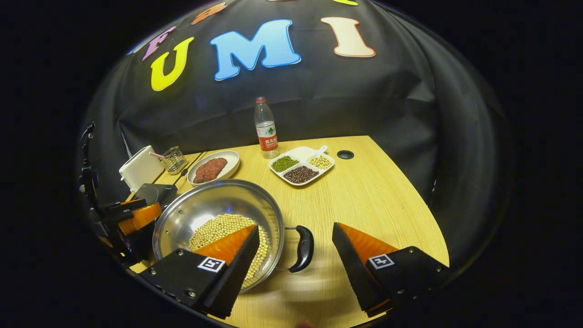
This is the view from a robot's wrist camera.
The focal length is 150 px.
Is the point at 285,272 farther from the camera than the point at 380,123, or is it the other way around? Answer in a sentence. Of the two, the point at 285,272 and the point at 380,123, the farther is the point at 380,123.
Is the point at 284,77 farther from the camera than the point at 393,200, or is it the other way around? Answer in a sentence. Of the two, the point at 284,77 and the point at 393,200, the farther is the point at 284,77.
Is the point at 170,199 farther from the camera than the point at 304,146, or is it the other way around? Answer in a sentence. Of the two, the point at 170,199 and the point at 304,146, the farther is the point at 304,146.
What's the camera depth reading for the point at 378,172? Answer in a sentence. From the viewpoint of this photo, the point at 378,172 is 34.6 centimeters away.
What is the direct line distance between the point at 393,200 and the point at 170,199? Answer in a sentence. Taking depth into account, the point at 393,200 and the point at 170,199 are 57.7 centimeters apart.
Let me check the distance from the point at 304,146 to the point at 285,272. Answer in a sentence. Taking depth into account, the point at 304,146 and the point at 285,272 are 46.2 centimeters apart.
